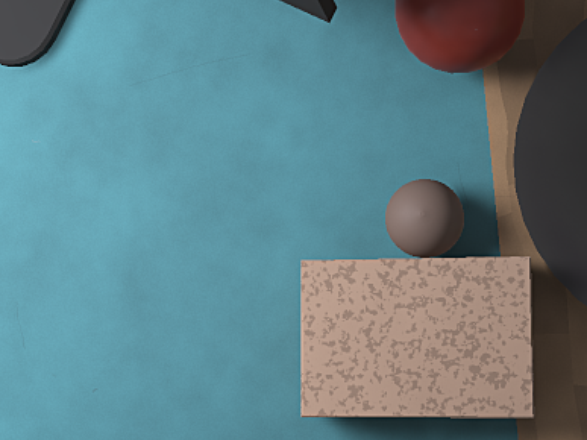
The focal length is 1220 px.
Where along the depth axis is the ball @ (425, 217), counting from the camera (cm)?
59.5
depth from camera for the spot at (166, 75)
(in cm)
66.8
Check whether the distance from the camera to the box @ (417, 337) is below 30 cm.
no
